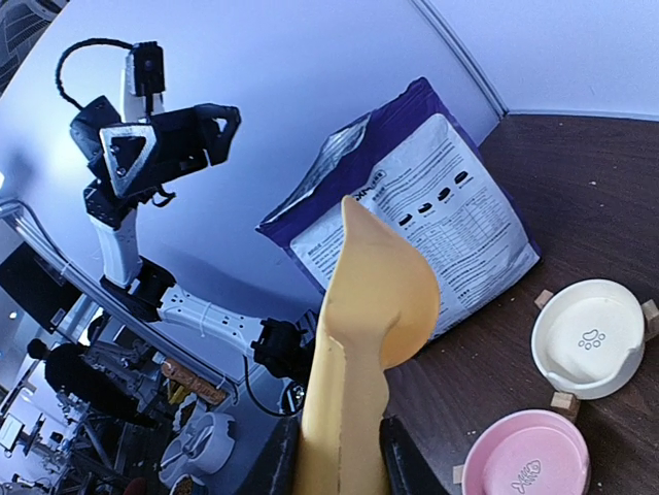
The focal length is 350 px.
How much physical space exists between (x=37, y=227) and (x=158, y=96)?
584 millimetres

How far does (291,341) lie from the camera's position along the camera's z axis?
59.0cm

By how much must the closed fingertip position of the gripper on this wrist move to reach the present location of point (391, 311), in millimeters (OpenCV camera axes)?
(18, -32, 26)

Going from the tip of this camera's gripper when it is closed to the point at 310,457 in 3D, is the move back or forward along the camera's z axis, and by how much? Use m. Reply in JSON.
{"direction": "back", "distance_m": 0.022}

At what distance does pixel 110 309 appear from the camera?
2.269 ft

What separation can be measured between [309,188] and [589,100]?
609 mm

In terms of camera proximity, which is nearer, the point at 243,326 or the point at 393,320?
the point at 393,320

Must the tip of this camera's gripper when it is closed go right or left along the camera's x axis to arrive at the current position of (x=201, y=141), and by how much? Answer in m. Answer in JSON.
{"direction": "left", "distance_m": 0.143}

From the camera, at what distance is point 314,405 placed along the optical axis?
84 mm

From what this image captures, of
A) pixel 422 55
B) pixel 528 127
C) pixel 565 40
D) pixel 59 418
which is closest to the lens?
pixel 565 40

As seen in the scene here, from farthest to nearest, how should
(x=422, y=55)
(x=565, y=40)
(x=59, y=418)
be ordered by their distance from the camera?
(x=59, y=418), (x=422, y=55), (x=565, y=40)

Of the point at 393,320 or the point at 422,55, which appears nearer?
the point at 393,320

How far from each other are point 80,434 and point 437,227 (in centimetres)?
390.6

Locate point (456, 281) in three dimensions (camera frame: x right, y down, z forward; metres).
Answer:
(0.156, 0.046, 0.428)

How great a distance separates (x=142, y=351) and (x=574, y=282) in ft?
4.60

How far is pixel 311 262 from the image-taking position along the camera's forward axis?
41.3 centimetres

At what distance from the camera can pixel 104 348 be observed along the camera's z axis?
3.748 feet

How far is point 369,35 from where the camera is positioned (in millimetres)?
694

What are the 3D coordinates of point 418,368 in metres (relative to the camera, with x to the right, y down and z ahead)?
(0.126, 0.185, 0.493)

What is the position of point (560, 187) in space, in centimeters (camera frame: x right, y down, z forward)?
(38.0, -9.8, 50.0)

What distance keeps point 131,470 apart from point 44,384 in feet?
4.17

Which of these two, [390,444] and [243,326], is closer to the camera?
[390,444]

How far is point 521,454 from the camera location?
276 mm

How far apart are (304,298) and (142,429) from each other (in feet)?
12.35

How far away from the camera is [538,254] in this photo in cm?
43.6

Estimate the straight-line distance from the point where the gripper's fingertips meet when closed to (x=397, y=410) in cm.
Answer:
42.5

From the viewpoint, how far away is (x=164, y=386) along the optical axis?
1206 mm
